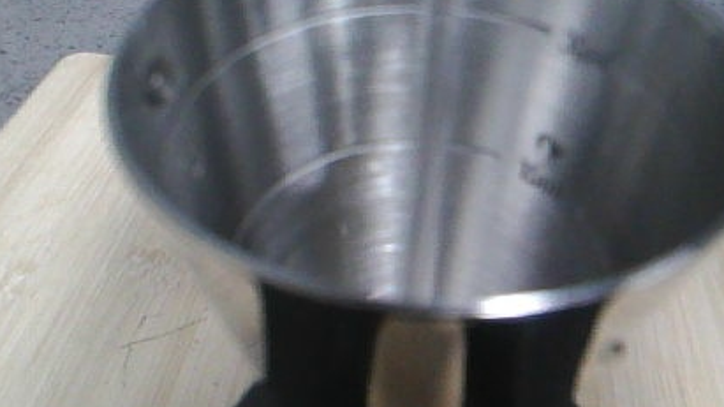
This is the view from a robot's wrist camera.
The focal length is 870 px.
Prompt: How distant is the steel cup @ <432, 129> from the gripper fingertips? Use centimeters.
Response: About 4.6 centimeters.

